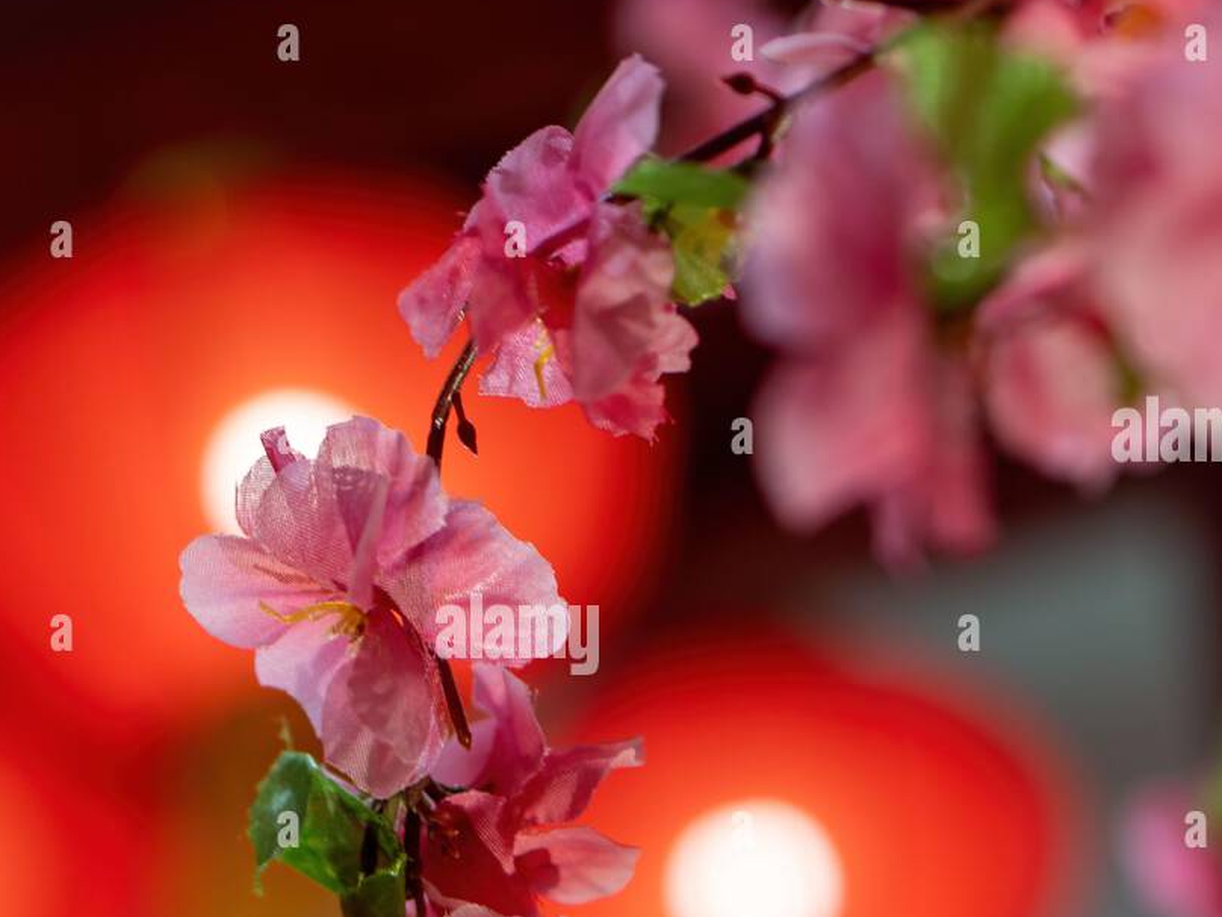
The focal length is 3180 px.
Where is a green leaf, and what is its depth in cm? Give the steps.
Pixel: (982, 139)
Edge pixels: (976, 23), (988, 289)
Apparent span = √((988 − 976)² + (289 − 23)²) = 266 px
Real span ≈ 3.1 cm
Depth = focal length × real span / apparent span = 3180 × 3.1 / 266 = 37.1 cm
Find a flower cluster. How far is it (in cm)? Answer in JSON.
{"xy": [406, 808], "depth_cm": 44.4}
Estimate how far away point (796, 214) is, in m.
0.37
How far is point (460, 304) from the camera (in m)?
0.44
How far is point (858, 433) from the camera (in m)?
0.37
